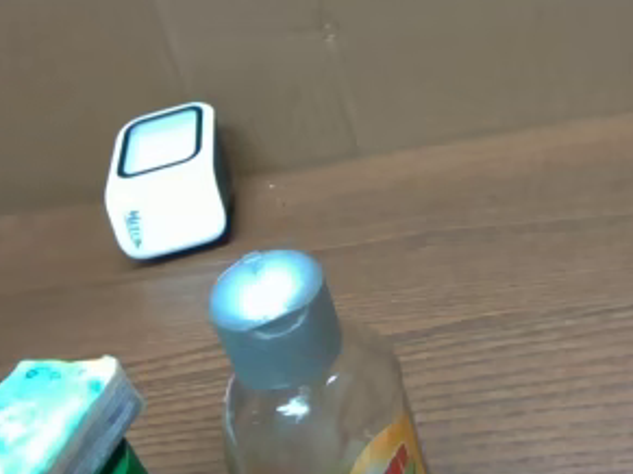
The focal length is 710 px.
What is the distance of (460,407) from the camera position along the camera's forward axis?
0.350 meters

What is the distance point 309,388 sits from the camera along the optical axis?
7.34 inches

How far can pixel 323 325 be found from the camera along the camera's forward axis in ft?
0.600

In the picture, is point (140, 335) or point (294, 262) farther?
point (140, 335)

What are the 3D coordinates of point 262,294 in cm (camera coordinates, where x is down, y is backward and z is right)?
(1.4, -17.8, -1.3)

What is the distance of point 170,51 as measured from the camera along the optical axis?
0.644 metres

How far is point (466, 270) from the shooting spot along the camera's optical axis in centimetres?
44.8

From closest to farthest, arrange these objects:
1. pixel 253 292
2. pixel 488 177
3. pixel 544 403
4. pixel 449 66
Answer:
pixel 253 292
pixel 544 403
pixel 488 177
pixel 449 66

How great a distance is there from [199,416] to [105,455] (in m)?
0.148

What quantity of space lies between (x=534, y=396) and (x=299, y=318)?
20.8cm

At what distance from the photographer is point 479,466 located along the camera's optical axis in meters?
0.318

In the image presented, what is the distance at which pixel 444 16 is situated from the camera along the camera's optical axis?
566 millimetres

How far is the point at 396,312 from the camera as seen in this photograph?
1.422ft

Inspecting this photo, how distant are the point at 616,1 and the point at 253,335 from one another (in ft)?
1.569

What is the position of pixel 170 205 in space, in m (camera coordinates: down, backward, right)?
(-0.025, -0.551, -0.111)

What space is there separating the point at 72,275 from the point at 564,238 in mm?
398

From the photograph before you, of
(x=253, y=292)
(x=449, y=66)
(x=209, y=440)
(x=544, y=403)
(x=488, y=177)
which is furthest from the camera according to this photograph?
(x=449, y=66)

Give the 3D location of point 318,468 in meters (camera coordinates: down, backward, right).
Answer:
(0.061, -0.191, 0.001)

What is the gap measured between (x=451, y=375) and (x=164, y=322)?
0.707 ft

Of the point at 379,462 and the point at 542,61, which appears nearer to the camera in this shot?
the point at 379,462

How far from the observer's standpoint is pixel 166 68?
25.78 inches

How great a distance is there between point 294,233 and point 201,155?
9.8 centimetres

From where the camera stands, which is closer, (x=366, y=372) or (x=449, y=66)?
(x=366, y=372)
